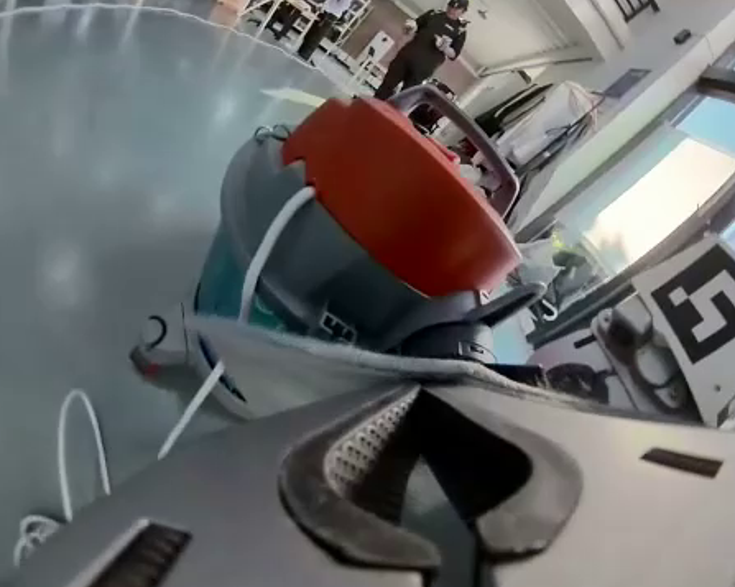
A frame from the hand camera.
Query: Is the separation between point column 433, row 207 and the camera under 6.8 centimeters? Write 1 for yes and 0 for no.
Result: 0
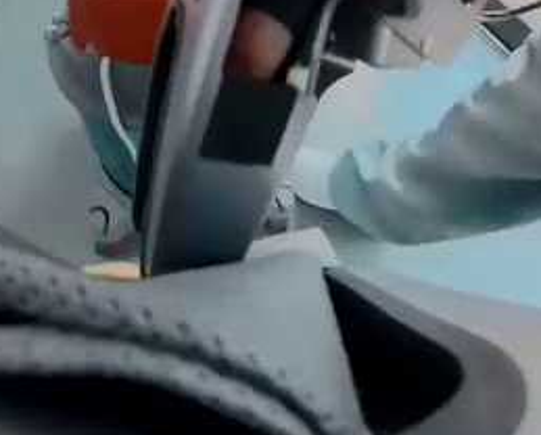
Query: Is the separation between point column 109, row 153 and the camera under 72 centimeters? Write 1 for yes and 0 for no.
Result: 1
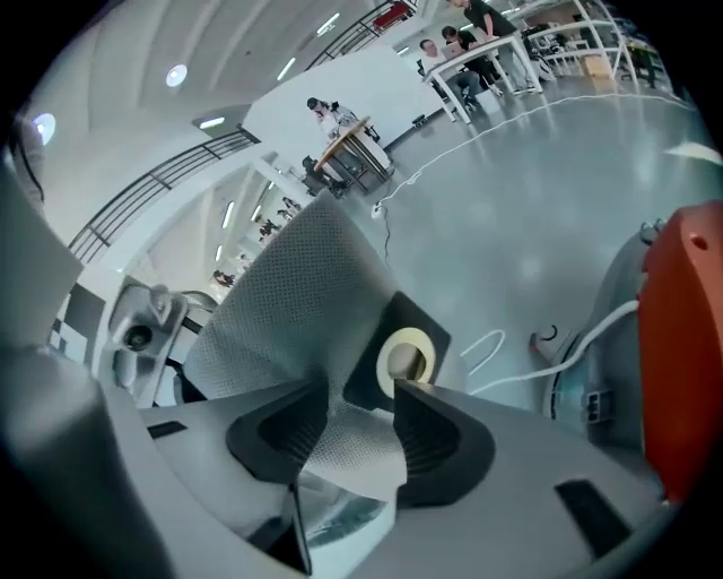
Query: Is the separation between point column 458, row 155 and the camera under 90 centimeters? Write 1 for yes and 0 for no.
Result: 0
